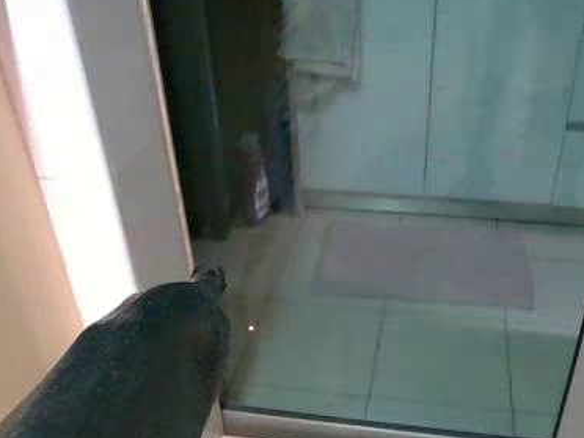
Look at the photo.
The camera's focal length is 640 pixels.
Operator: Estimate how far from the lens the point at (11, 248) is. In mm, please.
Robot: ~661 mm
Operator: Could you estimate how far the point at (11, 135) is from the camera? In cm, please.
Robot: ~64.5 cm
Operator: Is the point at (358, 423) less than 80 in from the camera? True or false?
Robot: True
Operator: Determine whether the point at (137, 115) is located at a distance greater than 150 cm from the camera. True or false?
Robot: False
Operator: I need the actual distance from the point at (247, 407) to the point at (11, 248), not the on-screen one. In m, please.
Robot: ~0.505 m
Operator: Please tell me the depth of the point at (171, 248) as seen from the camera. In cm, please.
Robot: ~82.6 cm
